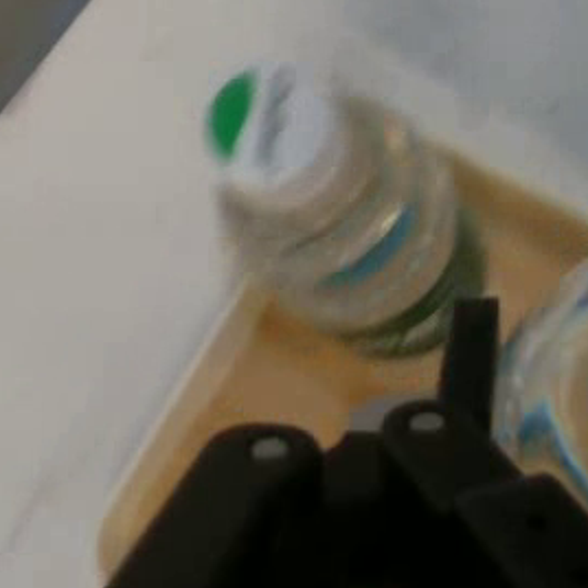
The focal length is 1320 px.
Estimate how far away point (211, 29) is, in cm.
51.1
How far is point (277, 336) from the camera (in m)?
0.47
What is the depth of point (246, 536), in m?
0.12
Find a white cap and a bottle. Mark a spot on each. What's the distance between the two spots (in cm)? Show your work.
White cap: at (275, 130), depth ≈ 28.4 cm
Bottle: at (338, 202), depth ≈ 30.4 cm
Difference in the image plane ≈ 2.1 cm
Depth difference = 30.4 − 28.4 = 2.0 cm
Total distance = √(difference in the image plane² + depth difference²) = √(2.1² + 2.0²) = 2.9 cm
